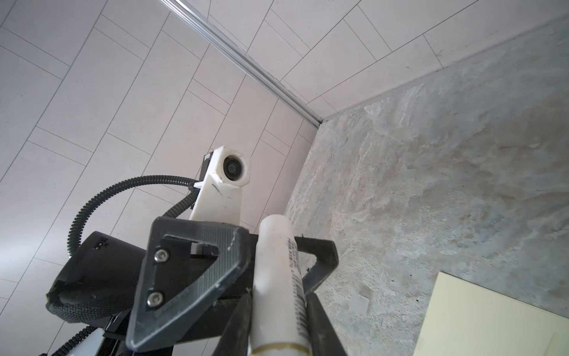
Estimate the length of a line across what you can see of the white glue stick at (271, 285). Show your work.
True size ≈ 2.3 cm
Edges: (253, 285), (302, 285)
Size in the image = 302 − 253 = 49 px
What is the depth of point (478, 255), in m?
0.241
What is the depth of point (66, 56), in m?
0.498
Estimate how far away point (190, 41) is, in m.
0.596
